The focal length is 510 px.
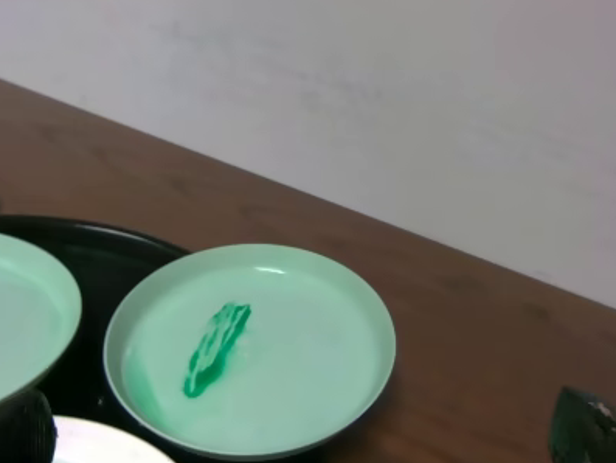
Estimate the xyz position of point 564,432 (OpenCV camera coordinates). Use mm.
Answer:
(47, 37, 91)

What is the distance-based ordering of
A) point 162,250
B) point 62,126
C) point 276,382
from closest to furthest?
point 276,382, point 162,250, point 62,126

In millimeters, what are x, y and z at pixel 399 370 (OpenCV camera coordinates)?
(70, 107, 387)

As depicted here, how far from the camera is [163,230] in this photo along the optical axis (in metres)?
0.48

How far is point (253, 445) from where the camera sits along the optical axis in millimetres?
272

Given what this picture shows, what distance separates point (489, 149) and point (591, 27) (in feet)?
0.47

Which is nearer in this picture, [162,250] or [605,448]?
[605,448]

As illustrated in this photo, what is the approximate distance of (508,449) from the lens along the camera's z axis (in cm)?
34.1

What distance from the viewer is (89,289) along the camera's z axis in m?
0.37

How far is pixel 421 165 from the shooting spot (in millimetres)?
583

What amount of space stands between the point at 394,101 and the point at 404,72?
3.2 cm

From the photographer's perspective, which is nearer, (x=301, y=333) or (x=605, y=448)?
(x=605, y=448)

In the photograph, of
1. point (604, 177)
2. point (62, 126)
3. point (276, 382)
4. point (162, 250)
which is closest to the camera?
point (276, 382)

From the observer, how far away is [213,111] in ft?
2.11

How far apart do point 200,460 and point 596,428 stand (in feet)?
0.78

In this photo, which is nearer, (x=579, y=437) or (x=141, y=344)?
(x=579, y=437)

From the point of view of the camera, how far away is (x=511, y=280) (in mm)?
573

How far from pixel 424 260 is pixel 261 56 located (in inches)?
11.86

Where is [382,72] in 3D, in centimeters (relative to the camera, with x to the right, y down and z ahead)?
(8.1, -17.4, 55.9)

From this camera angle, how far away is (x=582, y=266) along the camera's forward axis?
1.859 ft

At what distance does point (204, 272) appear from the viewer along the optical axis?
37.9 centimetres

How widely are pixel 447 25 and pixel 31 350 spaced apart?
47.6 centimetres

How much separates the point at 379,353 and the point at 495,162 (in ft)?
1.04
